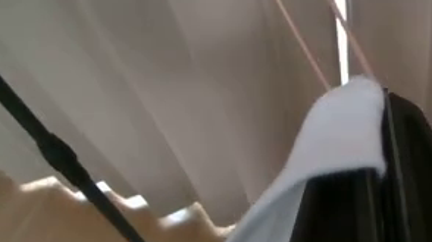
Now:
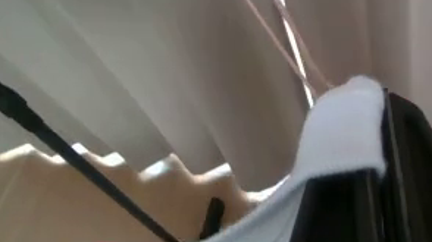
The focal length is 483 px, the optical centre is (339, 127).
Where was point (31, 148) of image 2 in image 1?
[55, 181]
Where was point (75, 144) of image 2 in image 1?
[100, 182]
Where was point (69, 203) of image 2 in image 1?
[86, 241]
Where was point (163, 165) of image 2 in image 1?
[186, 213]
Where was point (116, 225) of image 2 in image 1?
out of view
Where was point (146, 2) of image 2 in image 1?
[204, 58]
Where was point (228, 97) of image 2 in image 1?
[268, 155]
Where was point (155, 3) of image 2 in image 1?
[212, 60]
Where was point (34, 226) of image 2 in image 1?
out of view
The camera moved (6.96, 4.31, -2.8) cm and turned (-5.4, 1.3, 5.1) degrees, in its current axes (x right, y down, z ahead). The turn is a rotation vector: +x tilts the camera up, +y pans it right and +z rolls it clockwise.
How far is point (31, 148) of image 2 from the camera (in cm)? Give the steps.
Match in image 1: (55, 181)
Lens distortion: small
Without the rotation = (55, 181) rotated by (5.4, -1.3, -5.1) degrees = (47, 161)
Parallax in x = 47 - 31 = 16 px
Pixels from centre = 47 - 339 = -292 px
Depth = (focal length * move right - pixels from centre * move ahead) / parallax = (483 * 6.96 - (-292) * (-2.8)) / 16 = (3361.68 - 817.6) / 16 = 2544.08 / 16 = 159.0 cm
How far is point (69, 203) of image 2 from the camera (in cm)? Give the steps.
Match in image 1: (86, 241)
Lens distortion: small
Without the rotation = (86, 241) rotated by (5.4, -1.3, -5.1) degrees = (86, 217)
Parallax in x = 86 - 69 = 17 px
Pixels from centre = 86 - 339 = -253 px
Depth = (focal length * move right - pixels from centre * move ahead) / parallax = (483 * 6.96 - (-253) * (-2.8)) / 17 = (3361.68 - 708.4) / 17 = 2653.28 / 17 = 156.1 cm
